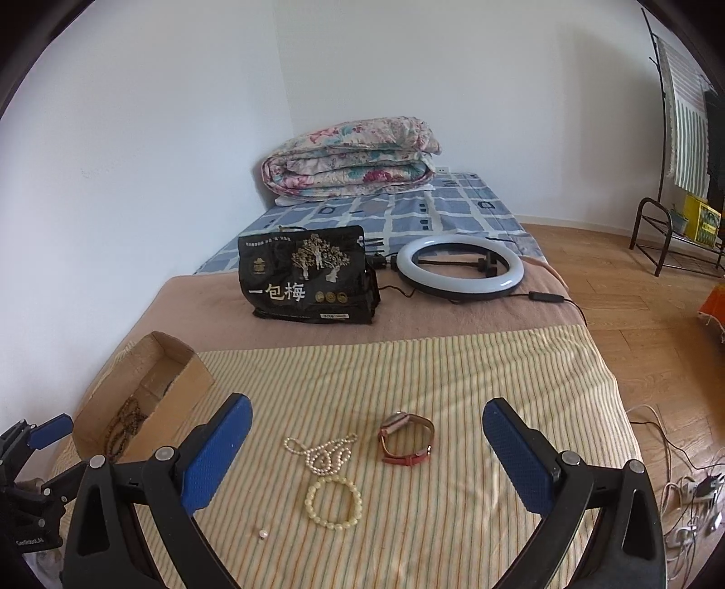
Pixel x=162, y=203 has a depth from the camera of 24.1in.
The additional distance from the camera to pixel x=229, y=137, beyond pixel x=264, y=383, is 19.0in.
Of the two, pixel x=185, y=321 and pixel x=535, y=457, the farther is pixel x=185, y=321.
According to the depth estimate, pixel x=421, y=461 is 10.0in from the camera.
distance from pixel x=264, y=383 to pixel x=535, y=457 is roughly 14.1in
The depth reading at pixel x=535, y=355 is 12.7in.
